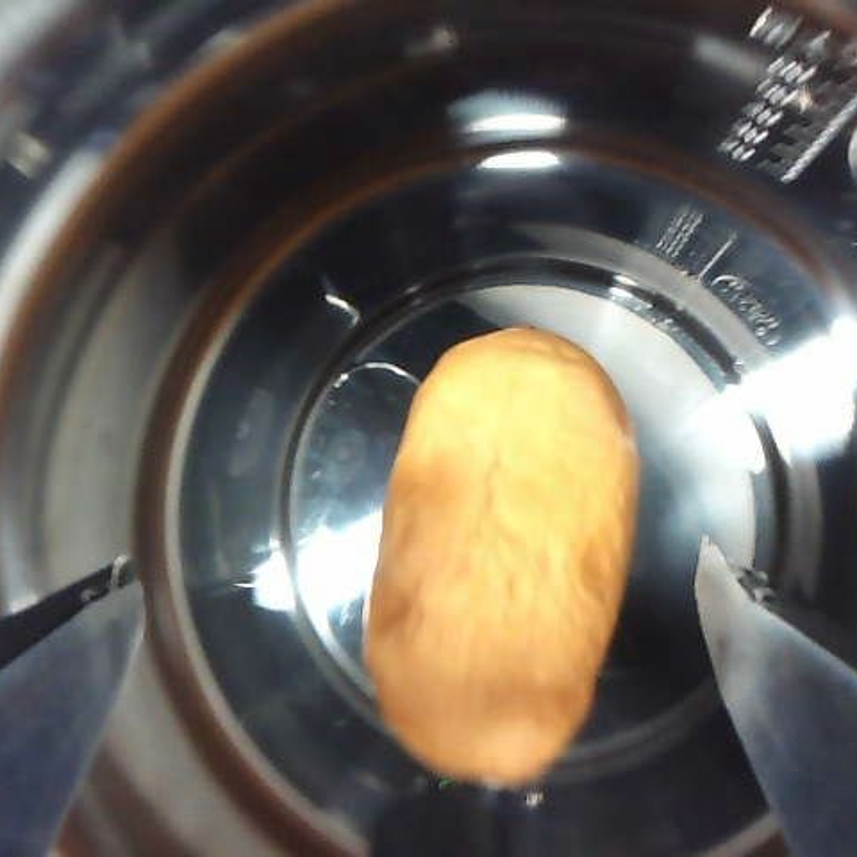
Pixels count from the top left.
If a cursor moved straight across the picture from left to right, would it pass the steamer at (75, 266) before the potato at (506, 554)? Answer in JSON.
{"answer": "yes"}
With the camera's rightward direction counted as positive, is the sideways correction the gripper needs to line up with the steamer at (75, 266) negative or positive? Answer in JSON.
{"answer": "negative"}
